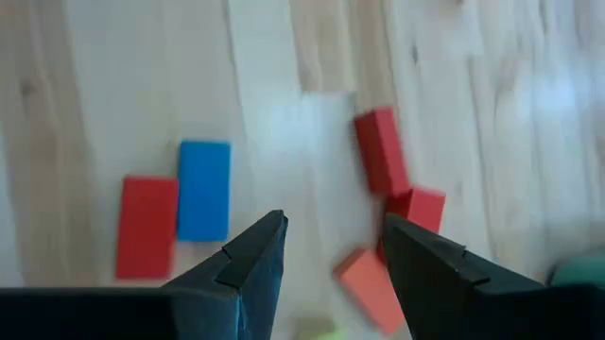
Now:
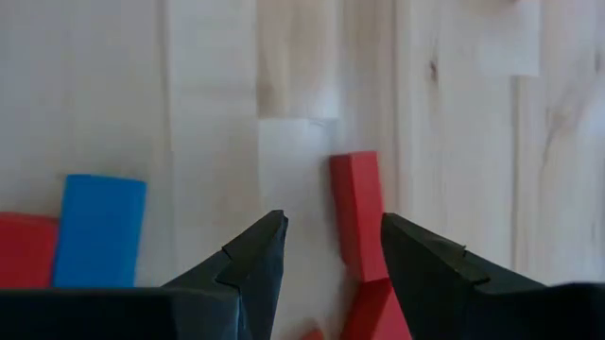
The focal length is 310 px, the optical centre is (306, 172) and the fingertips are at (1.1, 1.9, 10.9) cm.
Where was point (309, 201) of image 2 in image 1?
[341, 150]
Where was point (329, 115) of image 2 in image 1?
[350, 89]
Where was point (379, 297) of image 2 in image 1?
[404, 207]
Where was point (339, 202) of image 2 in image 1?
[365, 148]
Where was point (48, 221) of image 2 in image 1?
[171, 180]
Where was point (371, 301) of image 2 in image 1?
[398, 209]
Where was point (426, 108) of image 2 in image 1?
[413, 80]
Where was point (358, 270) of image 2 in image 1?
[387, 189]
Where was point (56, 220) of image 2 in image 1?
[176, 179]
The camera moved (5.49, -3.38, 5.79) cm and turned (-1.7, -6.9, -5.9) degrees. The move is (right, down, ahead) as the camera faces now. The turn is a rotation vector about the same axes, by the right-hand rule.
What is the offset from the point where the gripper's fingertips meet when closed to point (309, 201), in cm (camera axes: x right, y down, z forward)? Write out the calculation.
In image 1: (341, 150)
Lens distortion: small
Corrected for the turn = (341, 150) rotated by (1.7, 6.9, 5.9) degrees = (382, 146)
Parallax in x = 382 − 309 = 73 px
Pixels from centre = 382 − 306 = 76 px
Depth = (focal length × move right − pixels from centre × move ahead) / parallax = (310 × 5.49 − 76 × 5.79) / 73 = (1701.9 − 440.04) / 73 = 1261.86 / 73 = 17.3 cm
Right of the camera = (x − centre x) × depth / focal length = (309 − 306) × 17.3 / 310 = 0.2 cm
Down from the camera = (y − centre y) × depth / focal length = (201 − 172) × 17.3 / 310 = 1.6 cm
Offset = (right, down, depth) − fingertips = (0.2, 1.6, 17.3) − (1.1, 1.9, 10.9) = (-0.9, -0.3, 6.4) cm
Would closing now pinch that exact spot? no
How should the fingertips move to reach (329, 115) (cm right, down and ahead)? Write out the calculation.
In image 1: (350, 89)
Lens distortion: small
Corrected for the turn = (350, 89) rotated by (1.7, 6.9, 5.9) degrees = (399, 84)
Parallax in x = 399 − 329 = 70 px
Pixels from centre = 399 − 306 = 93 px
Depth = (focal length × move right − pixels from centre × move ahead) / parallax = (310 × 5.49 − 93 × 5.79) / 70 = (1701.9 − 538.47) / 70 = 1163.43 / 70 = 16.6 cm
Right of the camera = (x − centre x) × depth / focal length = (329 − 306) × 16.6 / 310 = 1.2 cm
Down from the camera = (y − centre y) × depth / focal length = (115 − 172) × 16.6 / 310 = -3.1 cm
Offset = (right, down, depth) − fingertips = (1.2, -3.1, 16.6) − (1.1, 1.9, 10.9) = (0.1, -5.0, 5.7) cm
Would closing now pinch that exact spot? no
